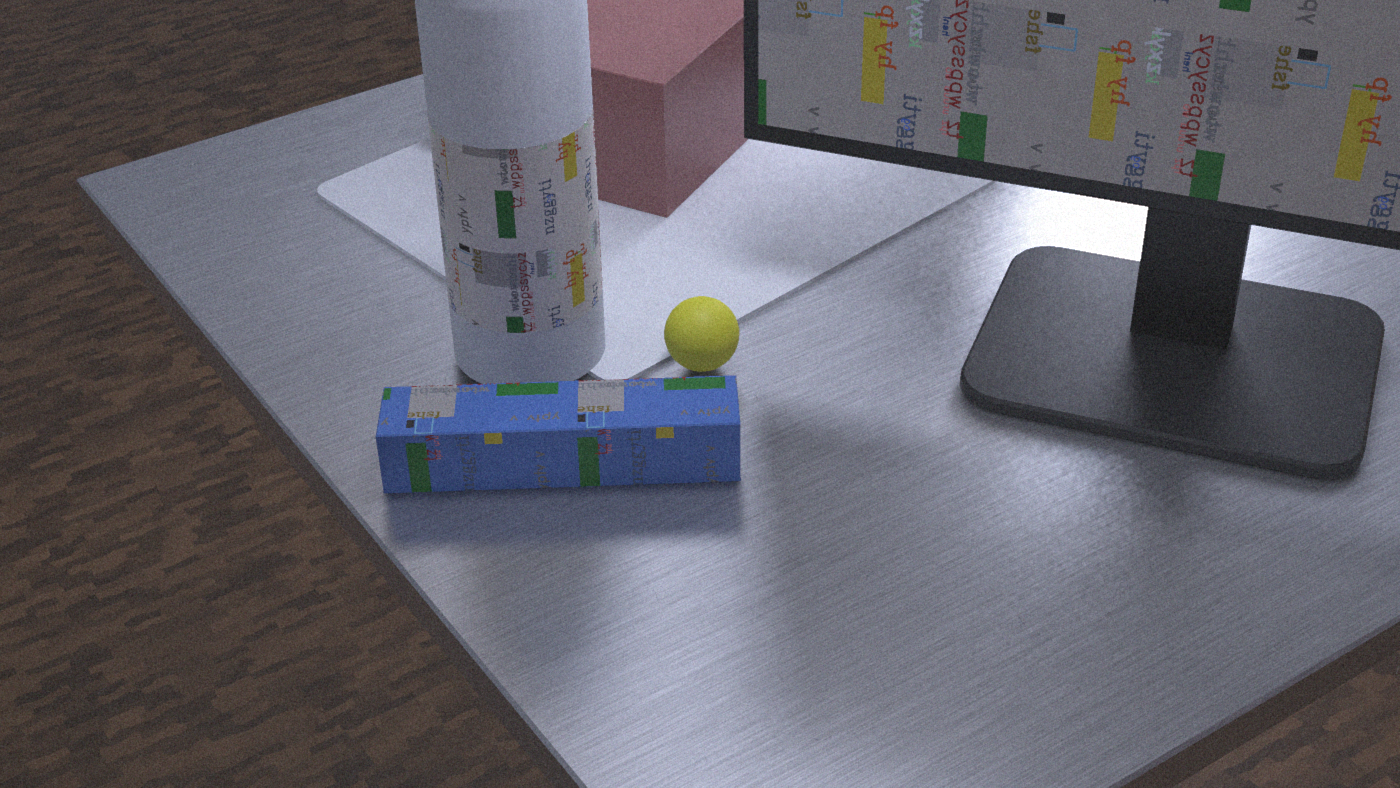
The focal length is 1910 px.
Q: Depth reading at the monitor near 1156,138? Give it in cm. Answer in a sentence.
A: In this image, the depth of the monitor near 1156,138 is roughly 101.6 centimetres.
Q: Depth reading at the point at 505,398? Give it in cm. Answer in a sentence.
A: In this image, the depth of the point at 505,398 is roughly 101.0 centimetres.
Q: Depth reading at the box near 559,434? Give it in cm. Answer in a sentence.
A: In this image, the depth of the box near 559,434 is roughly 99.0 centimetres.
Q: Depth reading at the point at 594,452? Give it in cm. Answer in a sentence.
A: In this image, the depth of the point at 594,452 is roughly 99.8 centimetres.
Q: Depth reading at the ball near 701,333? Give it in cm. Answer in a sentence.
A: In this image, the depth of the ball near 701,333 is roughly 106.0 centimetres.
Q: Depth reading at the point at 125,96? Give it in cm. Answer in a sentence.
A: In this image, the depth of the point at 125,96 is roughly 300.3 centimetres.
